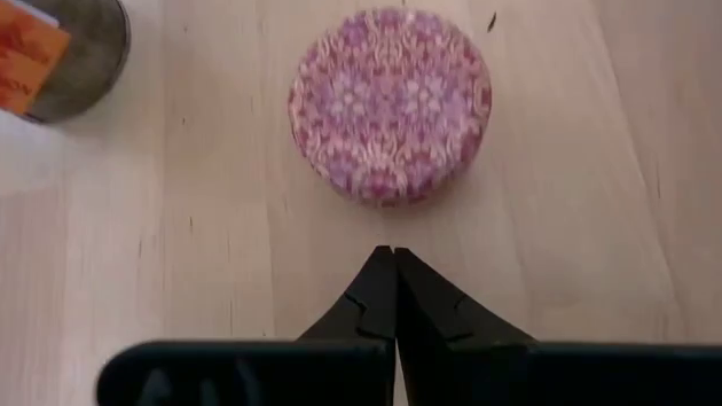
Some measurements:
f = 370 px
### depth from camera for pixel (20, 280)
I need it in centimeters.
16.3 centimeters.

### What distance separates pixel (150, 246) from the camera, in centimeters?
15.6 centimeters.

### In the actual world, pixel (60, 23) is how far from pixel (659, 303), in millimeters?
238 millimeters.

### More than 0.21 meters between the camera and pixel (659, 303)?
No.

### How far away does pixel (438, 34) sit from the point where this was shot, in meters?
0.113 meters.

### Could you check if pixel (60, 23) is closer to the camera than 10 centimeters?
No.

